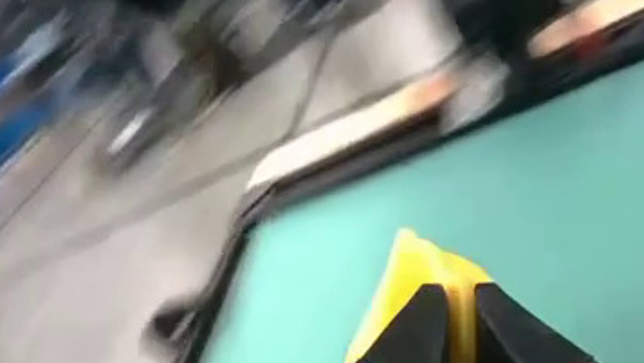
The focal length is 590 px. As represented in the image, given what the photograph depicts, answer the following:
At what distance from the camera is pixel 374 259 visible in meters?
0.529

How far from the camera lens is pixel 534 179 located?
47.8 centimetres

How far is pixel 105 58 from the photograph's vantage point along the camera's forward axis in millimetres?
5051

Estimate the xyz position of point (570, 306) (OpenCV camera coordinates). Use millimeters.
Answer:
(163, 82, 362)

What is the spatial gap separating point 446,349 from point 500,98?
1.754 feet

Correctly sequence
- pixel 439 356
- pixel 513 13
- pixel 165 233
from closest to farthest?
1. pixel 439 356
2. pixel 513 13
3. pixel 165 233

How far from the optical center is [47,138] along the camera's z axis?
5290 millimetres

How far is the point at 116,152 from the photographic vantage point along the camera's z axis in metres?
5.192

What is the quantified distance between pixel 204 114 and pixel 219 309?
4.427m

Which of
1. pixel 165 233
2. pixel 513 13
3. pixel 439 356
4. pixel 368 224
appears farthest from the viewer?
pixel 165 233

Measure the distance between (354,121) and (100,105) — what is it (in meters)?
4.855

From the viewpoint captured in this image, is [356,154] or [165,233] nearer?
[356,154]

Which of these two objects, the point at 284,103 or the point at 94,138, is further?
the point at 94,138

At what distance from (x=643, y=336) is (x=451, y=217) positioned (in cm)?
21.4

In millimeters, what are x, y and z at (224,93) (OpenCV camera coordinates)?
(-791, -733, 5093)

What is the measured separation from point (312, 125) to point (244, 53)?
6.053 ft

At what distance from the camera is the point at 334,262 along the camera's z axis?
1.845 ft

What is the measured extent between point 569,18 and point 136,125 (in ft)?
16.220

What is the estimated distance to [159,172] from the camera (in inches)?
174.68

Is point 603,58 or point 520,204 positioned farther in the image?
point 603,58

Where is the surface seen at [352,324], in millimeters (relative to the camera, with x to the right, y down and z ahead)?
(26, 118, 481)

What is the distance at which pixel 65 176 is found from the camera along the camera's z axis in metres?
5.569

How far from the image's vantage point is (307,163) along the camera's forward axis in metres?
0.752
